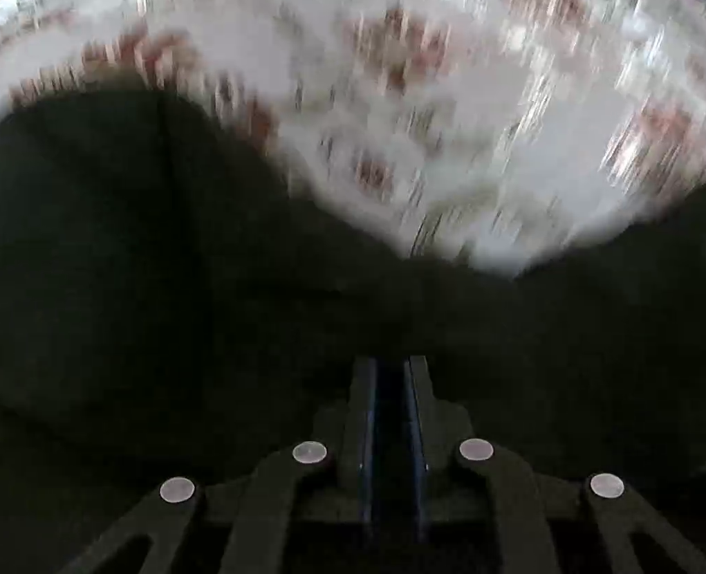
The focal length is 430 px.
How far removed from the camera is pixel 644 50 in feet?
1.564

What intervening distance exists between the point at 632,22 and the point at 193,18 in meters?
0.676

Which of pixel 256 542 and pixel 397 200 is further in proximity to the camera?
pixel 397 200

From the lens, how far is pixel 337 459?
7.8 centimetres

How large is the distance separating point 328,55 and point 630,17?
598 mm

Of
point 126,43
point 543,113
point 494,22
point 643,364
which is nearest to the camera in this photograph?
point 643,364

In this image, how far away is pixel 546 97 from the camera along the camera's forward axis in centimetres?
29.0

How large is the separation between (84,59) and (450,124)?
0.280 m

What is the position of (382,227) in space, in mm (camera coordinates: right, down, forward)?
(20, -40, 281)

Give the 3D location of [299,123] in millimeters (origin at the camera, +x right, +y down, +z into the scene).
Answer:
(-36, -106, 262)

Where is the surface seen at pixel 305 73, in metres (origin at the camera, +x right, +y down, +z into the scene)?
(-0.037, -0.154, 0.280)

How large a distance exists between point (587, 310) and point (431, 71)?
259 mm

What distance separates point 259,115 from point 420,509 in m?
0.245

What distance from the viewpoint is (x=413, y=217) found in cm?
29.3

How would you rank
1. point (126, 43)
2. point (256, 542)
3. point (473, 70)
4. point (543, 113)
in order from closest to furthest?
1. point (256, 542)
2. point (126, 43)
3. point (543, 113)
4. point (473, 70)

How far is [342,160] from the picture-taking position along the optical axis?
0.901 ft

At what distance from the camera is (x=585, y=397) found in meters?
0.171

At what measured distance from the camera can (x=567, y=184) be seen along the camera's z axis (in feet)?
0.854

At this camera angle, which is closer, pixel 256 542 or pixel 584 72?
pixel 256 542

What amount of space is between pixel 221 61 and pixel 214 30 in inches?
1.72

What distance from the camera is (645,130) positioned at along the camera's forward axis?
0.263 metres

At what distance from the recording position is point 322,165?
0.867ft

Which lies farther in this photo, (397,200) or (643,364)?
(397,200)
